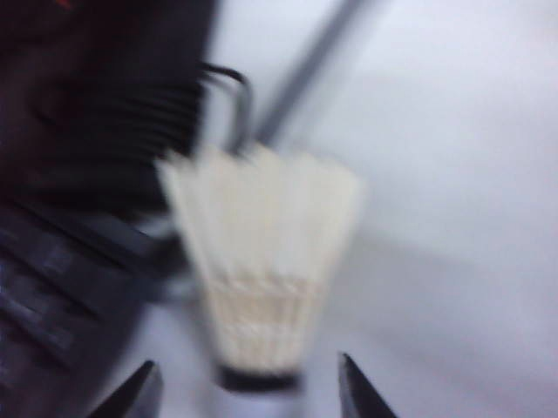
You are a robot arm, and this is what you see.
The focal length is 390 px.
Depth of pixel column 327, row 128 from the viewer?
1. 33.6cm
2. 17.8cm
2
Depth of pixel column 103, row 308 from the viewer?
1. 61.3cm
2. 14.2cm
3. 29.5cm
2
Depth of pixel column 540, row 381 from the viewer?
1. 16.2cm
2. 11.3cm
2
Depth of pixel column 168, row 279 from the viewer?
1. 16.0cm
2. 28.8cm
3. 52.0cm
1
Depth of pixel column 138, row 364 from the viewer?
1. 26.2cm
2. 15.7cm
2
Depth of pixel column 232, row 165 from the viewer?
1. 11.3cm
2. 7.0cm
1
